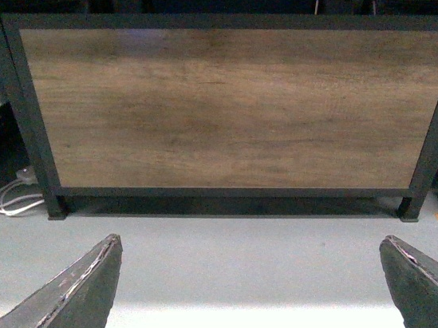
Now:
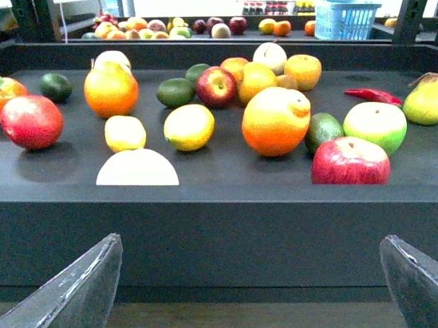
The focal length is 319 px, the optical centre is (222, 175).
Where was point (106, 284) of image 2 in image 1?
on the gripper
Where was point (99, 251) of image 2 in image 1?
on the gripper
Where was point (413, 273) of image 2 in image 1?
on the gripper
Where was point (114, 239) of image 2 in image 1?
on the gripper
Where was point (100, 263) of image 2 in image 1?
on the gripper
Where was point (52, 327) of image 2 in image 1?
on the gripper
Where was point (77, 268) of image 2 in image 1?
on the gripper
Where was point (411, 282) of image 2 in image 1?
on the gripper
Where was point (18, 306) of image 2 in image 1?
on the gripper
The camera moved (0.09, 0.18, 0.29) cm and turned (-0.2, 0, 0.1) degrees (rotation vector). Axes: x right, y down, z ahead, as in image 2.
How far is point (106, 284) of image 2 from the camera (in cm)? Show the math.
Same point in image 1: it moves with the camera, so can't triangulate
Depth ≈ 8.9 cm
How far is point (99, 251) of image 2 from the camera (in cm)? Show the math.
Same point in image 1: it moves with the camera, so can't triangulate
Depth ≈ 8.7 cm
